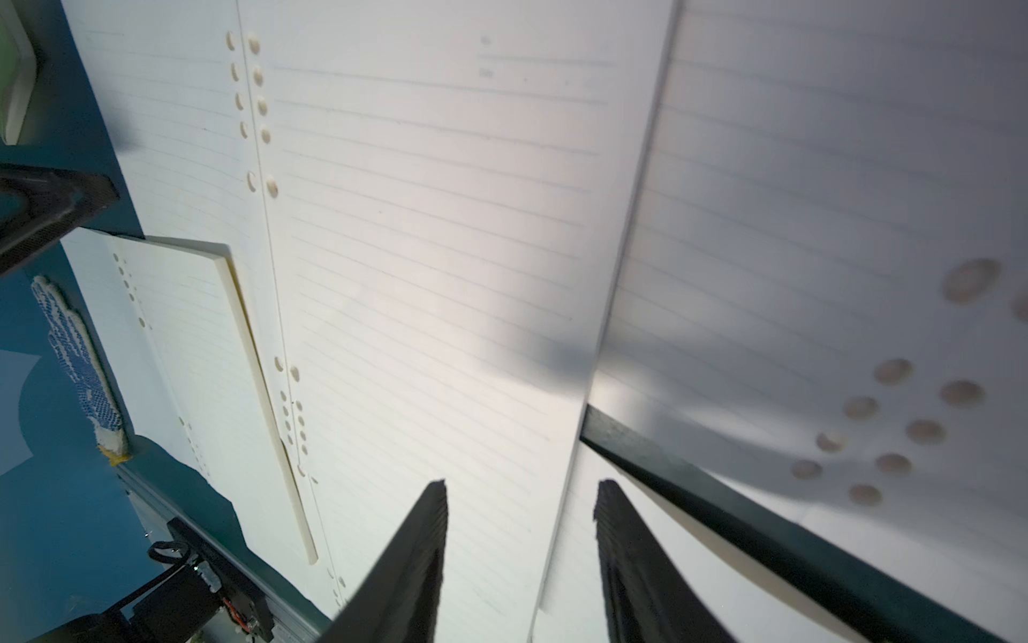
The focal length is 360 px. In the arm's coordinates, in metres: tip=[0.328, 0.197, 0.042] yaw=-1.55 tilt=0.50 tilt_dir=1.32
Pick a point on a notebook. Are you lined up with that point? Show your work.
Notebook: pixel (398, 152)
Where the gripper would land: (556, 444)
Error right in the picture: about -0.056 m
Error up in the picture: about 0.085 m
Picture right, in the arm's axes = (cos(yaw), sin(yaw)) = (cos(-1.55), sin(-1.55)) = (0.021, -1.000)
Picture up, in the arm's axes = (-sin(yaw), cos(yaw)) = (1.000, 0.021)
Move = error right * picture right + error up * picture up = -0.056 * (0.021, -1.000) + 0.085 * (1.000, 0.021) = (0.084, 0.058) m
Target = tip + move = (0.328, 0.197) + (0.084, 0.058) = (0.412, 0.255) m
Distance to move = sqrt(0.084^2 + 0.058^2) = 0.102 m
Lined up (within 0.02 m)? 0.102 >= 0.02, so no
